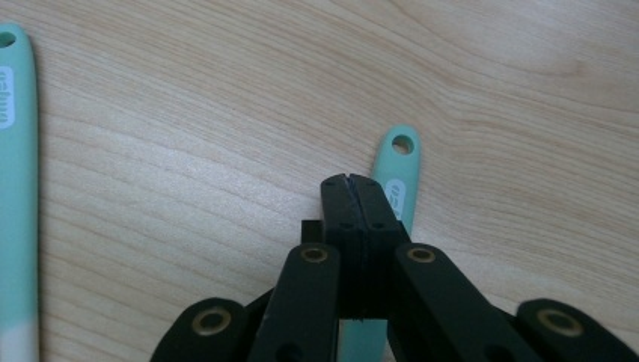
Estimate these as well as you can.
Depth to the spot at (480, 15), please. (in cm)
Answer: It's 14 centimeters away.
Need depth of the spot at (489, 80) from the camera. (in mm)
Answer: It's 135 millimeters away.
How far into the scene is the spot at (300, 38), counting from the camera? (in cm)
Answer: Estimated at 13 centimeters.
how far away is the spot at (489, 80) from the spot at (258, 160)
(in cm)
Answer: Somewhere around 10 centimeters.
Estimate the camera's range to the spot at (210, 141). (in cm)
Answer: Depth: 12 centimeters.
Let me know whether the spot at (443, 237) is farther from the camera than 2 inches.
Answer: Yes.
